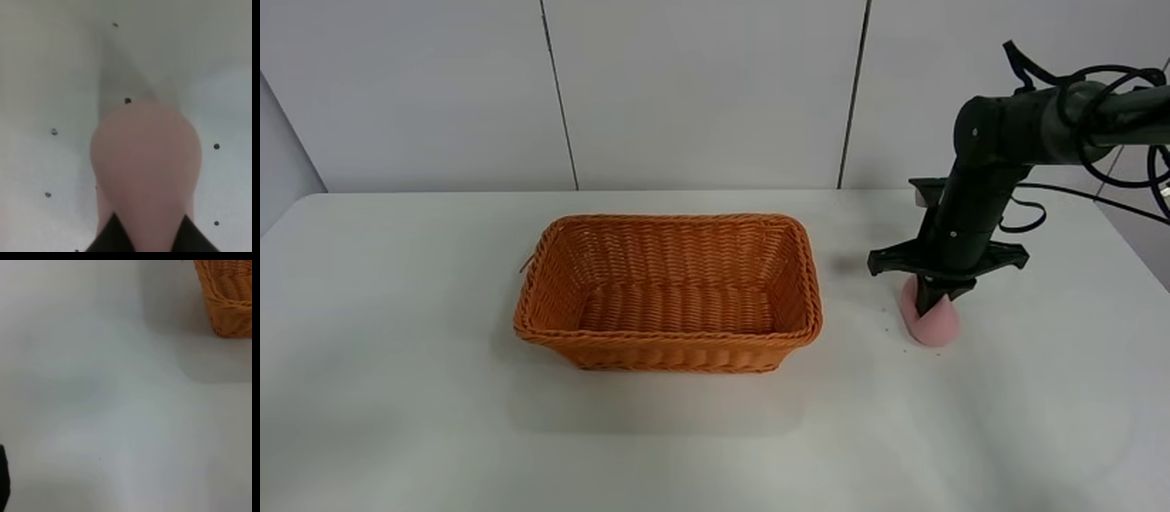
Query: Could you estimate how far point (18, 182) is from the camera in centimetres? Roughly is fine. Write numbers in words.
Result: Fifteen centimetres
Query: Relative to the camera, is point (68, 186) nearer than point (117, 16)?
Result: No
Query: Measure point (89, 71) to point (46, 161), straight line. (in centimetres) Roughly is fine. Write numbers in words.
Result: Five centimetres
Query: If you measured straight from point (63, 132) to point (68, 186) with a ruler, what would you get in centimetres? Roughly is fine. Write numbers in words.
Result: Three centimetres
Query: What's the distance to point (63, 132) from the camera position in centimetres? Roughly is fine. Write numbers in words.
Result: Fourteen centimetres
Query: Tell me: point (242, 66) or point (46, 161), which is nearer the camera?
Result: Point (242, 66)
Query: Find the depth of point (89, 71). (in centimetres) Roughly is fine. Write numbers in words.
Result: Thirteen centimetres
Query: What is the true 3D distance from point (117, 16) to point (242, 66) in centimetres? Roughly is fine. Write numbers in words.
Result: Five centimetres
